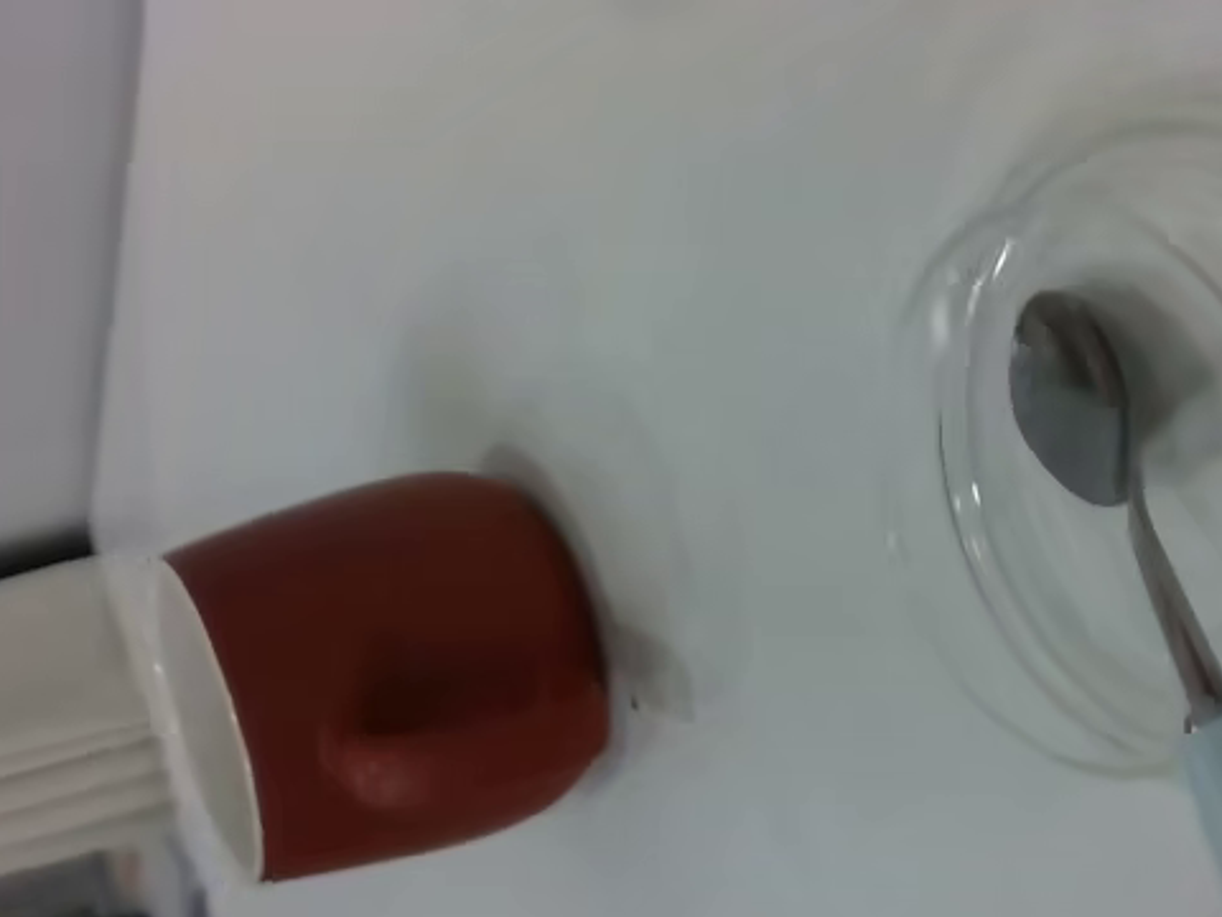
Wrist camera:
In the wrist camera image, does the spoon located at (1057, 393) need to be moved right or left to be at the red cup located at (400, 655)?

left

For grasp planning: is the width of the red cup located at (400, 655) less than 5.3 centimetres? Write 1 for yes and 0 for no.

0

Does the spoon located at (1057, 393) lie farther from the camera than the red cup located at (400, 655), or closer to it?

closer

Assuming the spoon located at (1057, 393) stays put, should the red cup located at (400, 655) be carried down or up in the picture to reach it?

up

